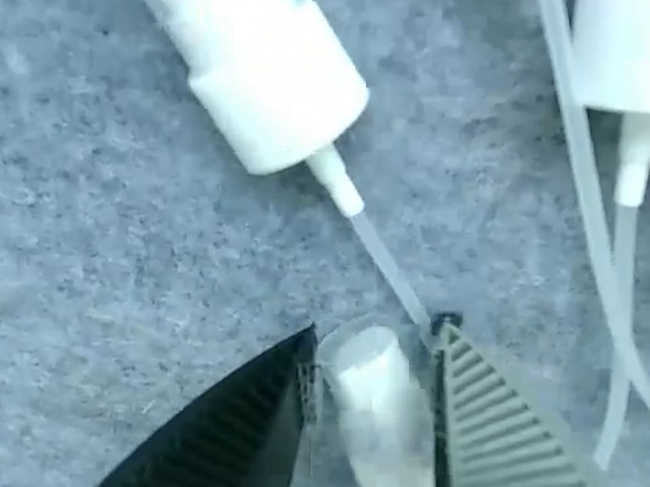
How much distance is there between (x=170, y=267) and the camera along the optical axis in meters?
0.125

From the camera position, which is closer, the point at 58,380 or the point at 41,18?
the point at 41,18

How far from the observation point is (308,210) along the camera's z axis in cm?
11.6

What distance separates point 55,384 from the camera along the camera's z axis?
14.3 centimetres

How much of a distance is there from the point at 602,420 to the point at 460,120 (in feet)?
0.240

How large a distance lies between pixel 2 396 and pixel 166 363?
4.4 cm

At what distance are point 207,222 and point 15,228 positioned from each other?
0.133 feet

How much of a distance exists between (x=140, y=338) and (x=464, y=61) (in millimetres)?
88

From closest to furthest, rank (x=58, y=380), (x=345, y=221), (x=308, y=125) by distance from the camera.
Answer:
(x=308, y=125) → (x=345, y=221) → (x=58, y=380)

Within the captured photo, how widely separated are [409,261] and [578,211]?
0.032m

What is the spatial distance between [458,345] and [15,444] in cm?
11.4

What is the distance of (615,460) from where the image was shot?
134mm

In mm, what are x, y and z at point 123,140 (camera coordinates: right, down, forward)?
(-38, -19, 114)

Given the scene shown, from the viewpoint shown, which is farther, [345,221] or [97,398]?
[97,398]

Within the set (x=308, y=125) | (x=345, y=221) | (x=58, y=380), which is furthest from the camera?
(x=58, y=380)

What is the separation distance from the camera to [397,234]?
0.117 m

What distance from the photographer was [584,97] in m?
0.087

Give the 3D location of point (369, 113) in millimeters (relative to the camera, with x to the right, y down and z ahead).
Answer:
(8, -23, 107)

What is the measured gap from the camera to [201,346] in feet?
0.438

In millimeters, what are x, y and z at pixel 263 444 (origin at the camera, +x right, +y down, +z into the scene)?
(-10, 33, 100)

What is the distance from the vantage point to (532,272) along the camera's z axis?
4.60 inches

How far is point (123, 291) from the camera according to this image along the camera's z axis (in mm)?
129
